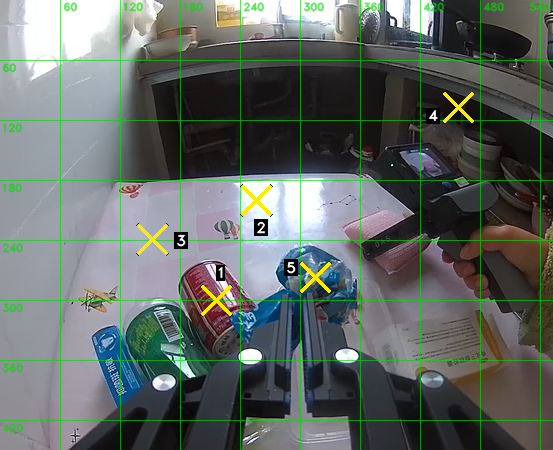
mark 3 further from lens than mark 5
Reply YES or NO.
YES.

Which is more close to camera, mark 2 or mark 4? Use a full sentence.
Checking mark 2 against mark 4, the one with less depth is mark 2.

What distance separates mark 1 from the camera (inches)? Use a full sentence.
Mark 1 appears at a camera distance of 9.2 inches.

